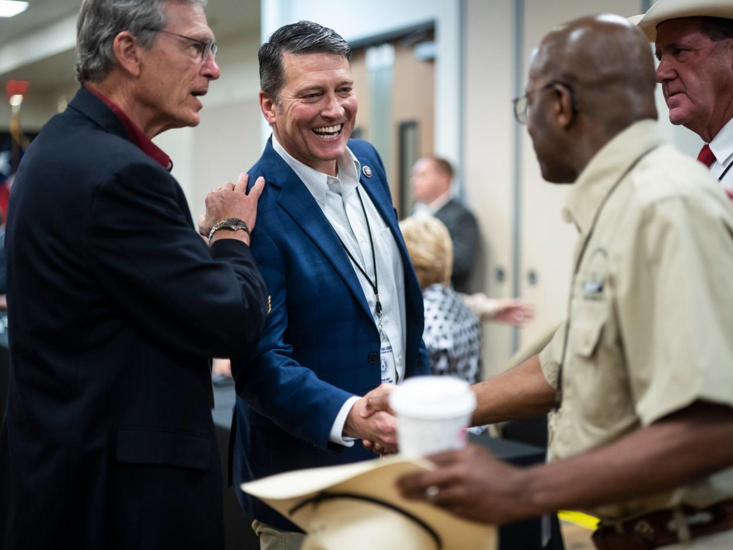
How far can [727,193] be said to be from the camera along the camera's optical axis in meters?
1.61

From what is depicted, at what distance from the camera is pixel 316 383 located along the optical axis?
5.44 ft

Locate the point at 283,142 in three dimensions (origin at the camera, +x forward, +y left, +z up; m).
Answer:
(1.90, 0.20, 0.32)

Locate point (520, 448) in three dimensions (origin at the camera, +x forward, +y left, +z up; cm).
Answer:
(265, -52, -59)

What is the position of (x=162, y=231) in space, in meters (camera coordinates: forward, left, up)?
(1.37, 0.36, 0.08)

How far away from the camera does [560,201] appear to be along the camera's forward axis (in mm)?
4770

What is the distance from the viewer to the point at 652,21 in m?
2.04

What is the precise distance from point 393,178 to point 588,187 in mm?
5138

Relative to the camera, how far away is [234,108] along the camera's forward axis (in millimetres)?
8328

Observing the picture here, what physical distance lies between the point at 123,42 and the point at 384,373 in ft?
3.03

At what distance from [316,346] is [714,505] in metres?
0.90

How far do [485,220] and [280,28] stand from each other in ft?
11.9

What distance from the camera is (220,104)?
335 inches

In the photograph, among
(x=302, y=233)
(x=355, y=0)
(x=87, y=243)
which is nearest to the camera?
(x=87, y=243)

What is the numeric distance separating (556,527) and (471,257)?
109 inches

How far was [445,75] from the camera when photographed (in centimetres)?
550

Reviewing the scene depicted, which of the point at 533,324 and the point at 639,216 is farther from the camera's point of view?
the point at 533,324

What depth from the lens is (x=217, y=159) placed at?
8507mm

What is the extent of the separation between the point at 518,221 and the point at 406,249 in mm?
3284

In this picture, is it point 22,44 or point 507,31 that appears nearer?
point 507,31

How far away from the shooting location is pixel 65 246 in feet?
4.54

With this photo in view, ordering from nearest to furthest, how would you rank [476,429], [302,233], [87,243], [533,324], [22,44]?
[87,243] → [302,233] → [476,429] → [533,324] → [22,44]

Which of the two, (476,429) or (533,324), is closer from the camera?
(476,429)
